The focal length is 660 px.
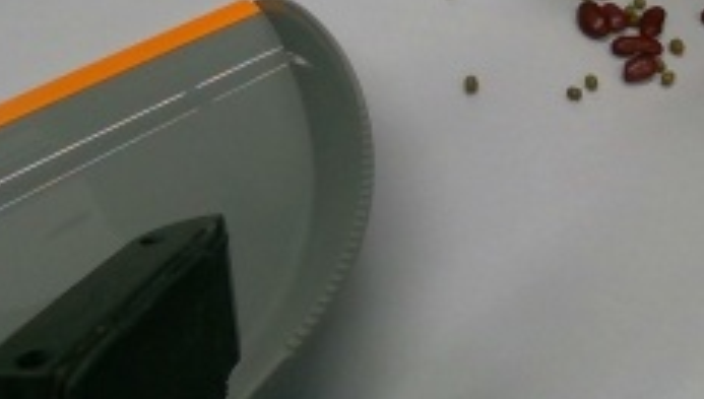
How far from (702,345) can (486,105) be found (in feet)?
0.32

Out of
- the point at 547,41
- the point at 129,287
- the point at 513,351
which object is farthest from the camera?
the point at 547,41

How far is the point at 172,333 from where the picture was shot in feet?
0.26

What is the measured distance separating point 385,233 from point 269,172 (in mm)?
42

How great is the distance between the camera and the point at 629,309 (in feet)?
0.55

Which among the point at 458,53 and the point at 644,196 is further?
the point at 458,53

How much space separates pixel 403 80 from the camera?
0.22 m

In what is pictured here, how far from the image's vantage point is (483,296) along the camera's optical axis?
17.5cm

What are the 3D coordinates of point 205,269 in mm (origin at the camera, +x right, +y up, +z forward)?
(-18, -9, 88)

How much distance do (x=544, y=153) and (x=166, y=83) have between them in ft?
0.41

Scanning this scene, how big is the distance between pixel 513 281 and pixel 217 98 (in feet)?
0.37

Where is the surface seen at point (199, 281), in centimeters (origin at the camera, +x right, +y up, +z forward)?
(-1.9, -1.0, 8.7)

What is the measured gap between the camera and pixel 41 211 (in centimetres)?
20.9

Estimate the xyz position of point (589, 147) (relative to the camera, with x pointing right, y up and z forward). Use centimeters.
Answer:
(7.4, 1.6, 19.7)

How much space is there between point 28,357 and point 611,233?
0.15m

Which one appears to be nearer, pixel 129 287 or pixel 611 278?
pixel 129 287

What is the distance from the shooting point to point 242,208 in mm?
201

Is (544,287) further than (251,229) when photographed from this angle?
No

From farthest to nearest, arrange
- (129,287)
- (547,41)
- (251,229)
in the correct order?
(547,41) → (251,229) → (129,287)

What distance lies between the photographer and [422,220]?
0.629ft

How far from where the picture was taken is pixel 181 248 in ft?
0.28

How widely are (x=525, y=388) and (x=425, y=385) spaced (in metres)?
0.03

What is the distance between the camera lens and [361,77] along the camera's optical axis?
0.741 feet
